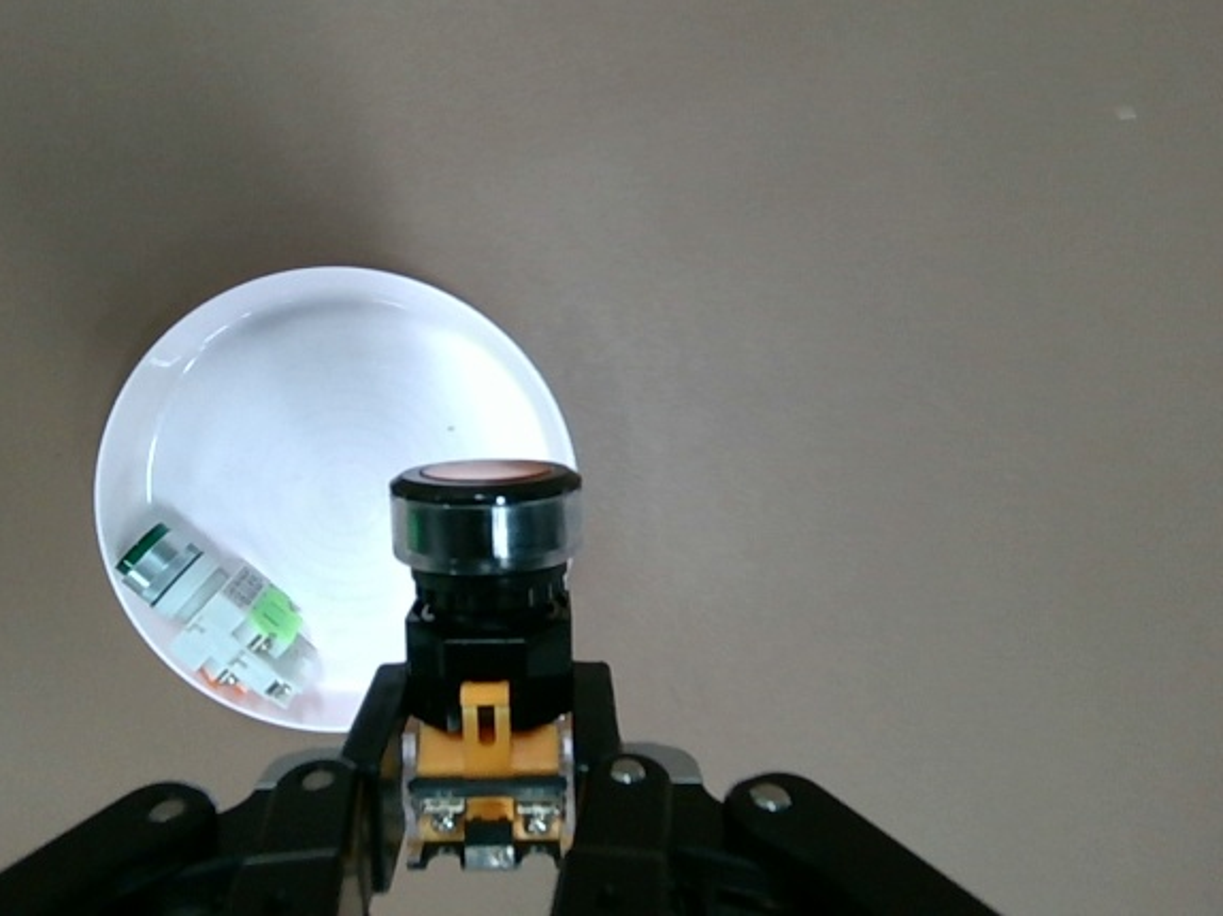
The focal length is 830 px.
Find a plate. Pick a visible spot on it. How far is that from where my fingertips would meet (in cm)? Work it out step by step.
Where the fingertips would meet: at (491, 708), depth ≈ 16.4 cm
Plate: at (265, 427), depth ≈ 32.8 cm
Forward = object depth - fingertip depth = 32.8 - 16.4 = 16.4 cm
Right of the fingertips ≈ -10.1 cm
Down from the fingertips ≈ -5.2 cm
Distance = sqrt(forward^2 + right^2 + down^2) = sqrt(16.4^2 + (-10.1)^2 + (-5.2)^2) = 20.0 cm
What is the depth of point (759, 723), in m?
0.37
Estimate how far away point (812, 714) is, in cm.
36.9
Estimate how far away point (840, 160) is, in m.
0.34
